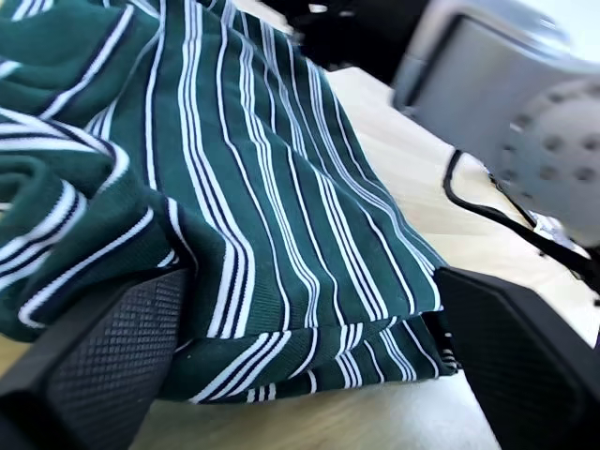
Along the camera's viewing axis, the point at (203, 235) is 8.4 cm out.
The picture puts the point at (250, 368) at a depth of 9.7 cm.
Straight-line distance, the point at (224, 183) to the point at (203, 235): 7.4 cm.
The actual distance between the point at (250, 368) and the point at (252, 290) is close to 2.7 cm.
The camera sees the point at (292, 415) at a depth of 13.6 cm.
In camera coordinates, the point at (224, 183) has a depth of 15.0 cm.
